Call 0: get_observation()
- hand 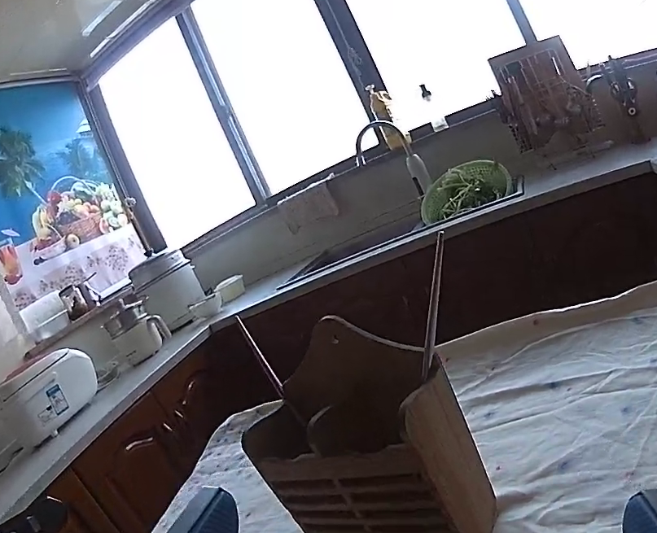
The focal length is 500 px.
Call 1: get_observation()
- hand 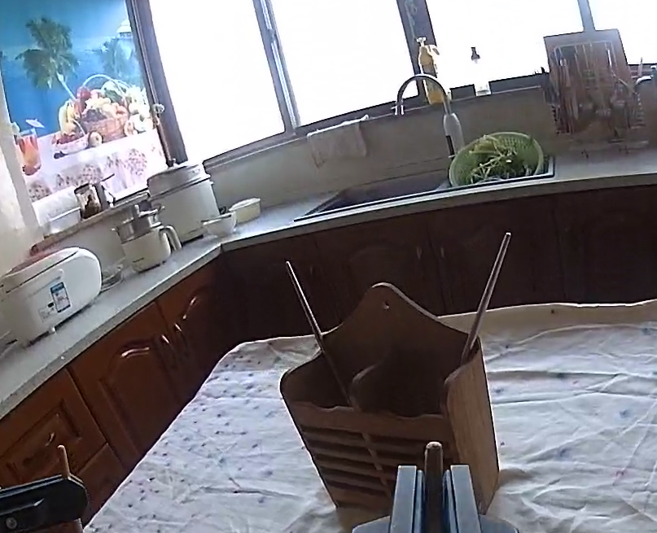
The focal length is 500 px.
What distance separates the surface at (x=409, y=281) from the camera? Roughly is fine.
147 centimeters
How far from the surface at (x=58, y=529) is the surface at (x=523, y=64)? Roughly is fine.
213 centimeters
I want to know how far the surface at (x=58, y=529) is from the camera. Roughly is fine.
96 centimeters
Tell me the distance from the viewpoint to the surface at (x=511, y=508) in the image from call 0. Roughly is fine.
33 centimeters
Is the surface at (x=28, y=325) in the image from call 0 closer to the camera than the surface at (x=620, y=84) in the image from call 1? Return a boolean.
false
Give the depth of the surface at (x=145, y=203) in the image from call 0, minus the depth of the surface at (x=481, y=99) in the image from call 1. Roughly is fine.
82 centimeters
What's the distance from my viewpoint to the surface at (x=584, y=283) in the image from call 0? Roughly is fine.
120 centimeters
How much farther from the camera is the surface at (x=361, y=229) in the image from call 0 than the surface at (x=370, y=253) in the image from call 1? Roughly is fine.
47 centimeters
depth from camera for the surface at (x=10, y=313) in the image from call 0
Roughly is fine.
159 centimeters
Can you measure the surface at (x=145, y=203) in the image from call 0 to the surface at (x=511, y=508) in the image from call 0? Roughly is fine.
252 centimeters
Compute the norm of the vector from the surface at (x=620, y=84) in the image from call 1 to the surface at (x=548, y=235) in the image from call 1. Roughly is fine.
61 centimeters
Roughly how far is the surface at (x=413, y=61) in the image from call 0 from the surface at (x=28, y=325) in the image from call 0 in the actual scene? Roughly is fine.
178 centimeters
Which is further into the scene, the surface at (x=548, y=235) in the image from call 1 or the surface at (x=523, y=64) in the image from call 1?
the surface at (x=523, y=64) in the image from call 1
